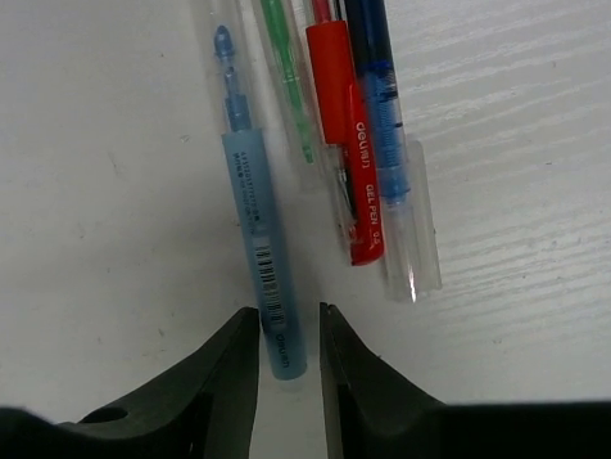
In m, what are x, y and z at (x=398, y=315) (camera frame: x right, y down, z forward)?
(0.029, 0.026, 0.155)

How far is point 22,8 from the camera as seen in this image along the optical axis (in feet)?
0.45

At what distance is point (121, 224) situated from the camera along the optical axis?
0.15 m

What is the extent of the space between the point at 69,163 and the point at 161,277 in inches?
1.68

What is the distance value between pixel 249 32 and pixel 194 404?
0.315 feet

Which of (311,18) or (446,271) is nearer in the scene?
(311,18)

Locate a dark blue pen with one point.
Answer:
[380, 93]

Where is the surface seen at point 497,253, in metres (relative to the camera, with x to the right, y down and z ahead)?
(0.056, 0.007, 0.147)

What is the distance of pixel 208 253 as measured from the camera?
0.15m

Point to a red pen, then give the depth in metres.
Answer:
(343,118), 0.131 metres

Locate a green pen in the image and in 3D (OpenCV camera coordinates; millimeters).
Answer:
(286, 80), at (-5, -38, 131)

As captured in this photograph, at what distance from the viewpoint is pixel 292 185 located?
145 millimetres

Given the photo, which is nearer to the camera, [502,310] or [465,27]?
[465,27]

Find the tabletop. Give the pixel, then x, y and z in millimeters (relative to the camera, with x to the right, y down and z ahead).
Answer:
[48,170], at (-76, -17, 151)

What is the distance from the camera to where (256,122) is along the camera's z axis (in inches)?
5.48

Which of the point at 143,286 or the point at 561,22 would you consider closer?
the point at 561,22

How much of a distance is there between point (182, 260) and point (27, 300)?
56mm

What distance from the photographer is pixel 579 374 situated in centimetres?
15.6

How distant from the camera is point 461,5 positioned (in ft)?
0.42

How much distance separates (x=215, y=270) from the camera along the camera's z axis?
0.16 meters

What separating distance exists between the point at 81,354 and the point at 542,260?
0.492 ft
